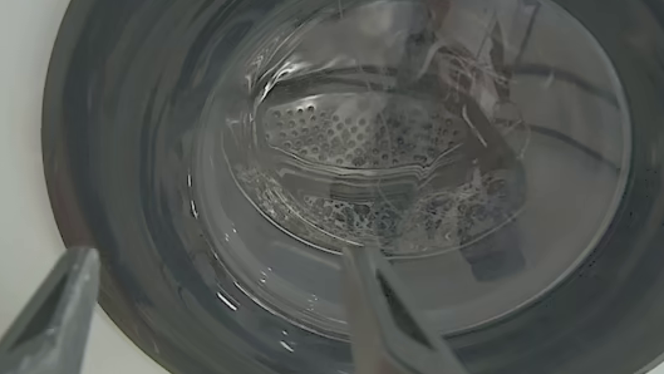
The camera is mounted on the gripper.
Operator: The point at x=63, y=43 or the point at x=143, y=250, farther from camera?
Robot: The more distant is the point at x=143, y=250.
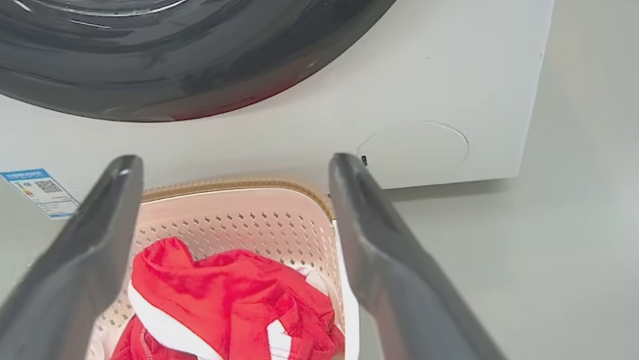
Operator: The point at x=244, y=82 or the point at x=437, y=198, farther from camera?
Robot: The more distant is the point at x=437, y=198.
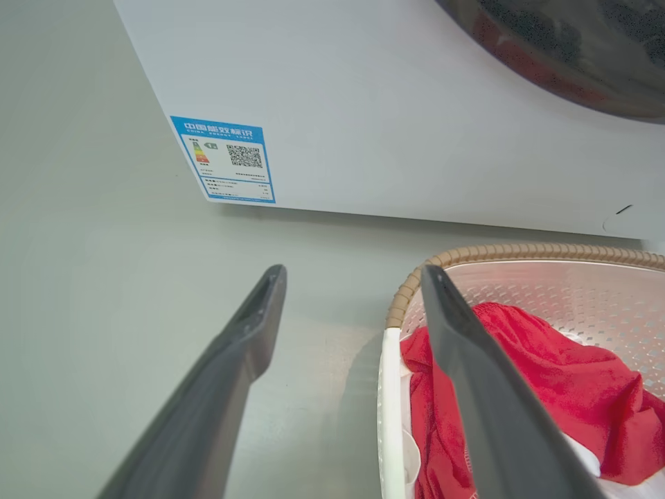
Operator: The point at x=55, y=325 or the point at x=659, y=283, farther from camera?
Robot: The more distant is the point at x=55, y=325.
